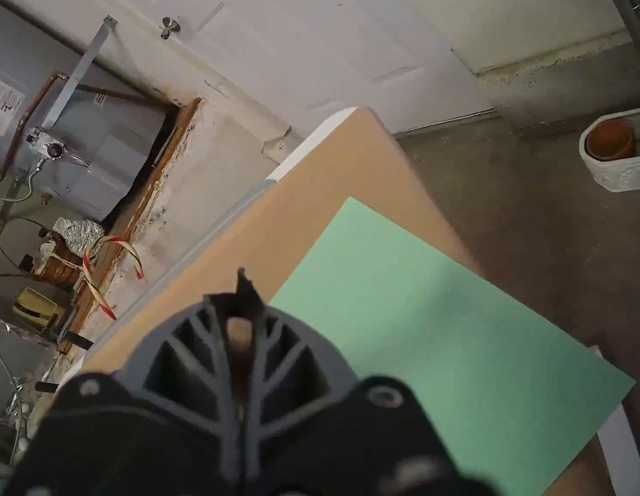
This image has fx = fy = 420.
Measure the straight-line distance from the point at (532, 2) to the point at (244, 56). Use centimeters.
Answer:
I get 90.9 centimeters.
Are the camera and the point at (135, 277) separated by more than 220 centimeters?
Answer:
No.
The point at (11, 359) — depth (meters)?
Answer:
That's 1.374 meters.
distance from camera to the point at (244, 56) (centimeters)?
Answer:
Its depth is about 137.6 centimeters.
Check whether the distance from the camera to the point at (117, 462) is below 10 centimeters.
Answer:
Yes.
